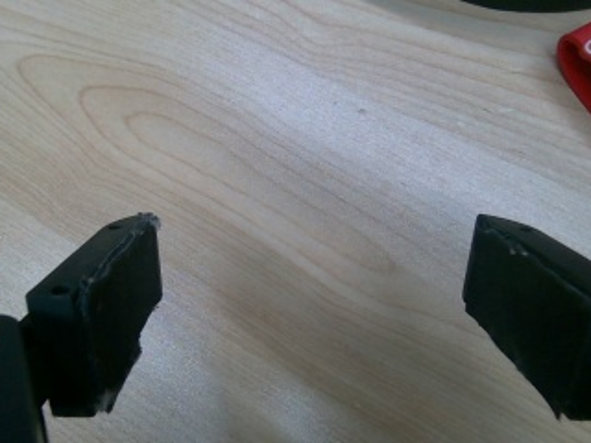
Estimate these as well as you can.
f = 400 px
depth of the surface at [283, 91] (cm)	13.8
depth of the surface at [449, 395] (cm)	11.7
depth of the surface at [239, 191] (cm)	13.2
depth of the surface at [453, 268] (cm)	12.4
